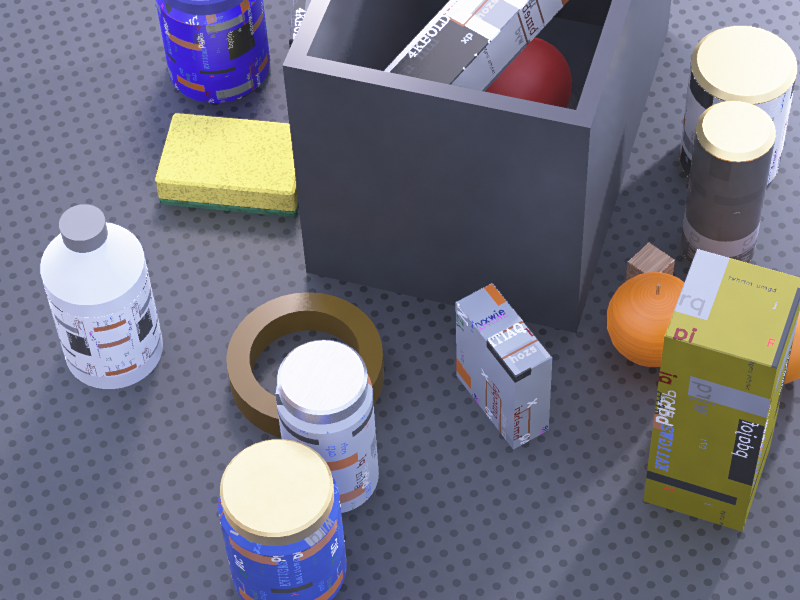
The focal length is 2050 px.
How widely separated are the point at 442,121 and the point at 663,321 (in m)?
0.211

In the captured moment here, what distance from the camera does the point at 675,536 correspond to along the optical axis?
1339mm

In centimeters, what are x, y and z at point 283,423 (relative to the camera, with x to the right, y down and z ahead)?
(-7.3, 7.8, 128.7)

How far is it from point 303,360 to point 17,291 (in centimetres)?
29.3

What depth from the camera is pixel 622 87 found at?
1.381 meters

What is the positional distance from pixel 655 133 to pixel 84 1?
18.52 inches

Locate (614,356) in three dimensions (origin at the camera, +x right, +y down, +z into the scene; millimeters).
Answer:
(149, 39, 1424)

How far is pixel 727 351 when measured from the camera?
3.909 ft

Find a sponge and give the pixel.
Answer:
(228,166)

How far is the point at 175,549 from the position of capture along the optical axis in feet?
4.412

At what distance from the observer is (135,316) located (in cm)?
137.1

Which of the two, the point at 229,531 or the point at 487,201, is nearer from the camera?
the point at 229,531

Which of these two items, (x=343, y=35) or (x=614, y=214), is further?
(x=614, y=214)

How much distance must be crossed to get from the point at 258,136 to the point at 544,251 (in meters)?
0.262

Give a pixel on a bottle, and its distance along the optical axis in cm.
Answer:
(101, 300), 134.0 cm

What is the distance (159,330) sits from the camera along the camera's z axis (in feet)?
4.674

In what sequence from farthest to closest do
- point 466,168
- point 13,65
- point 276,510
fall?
point 13,65
point 466,168
point 276,510

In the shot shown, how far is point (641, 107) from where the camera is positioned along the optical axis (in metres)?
1.533

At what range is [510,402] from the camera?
4.399 ft
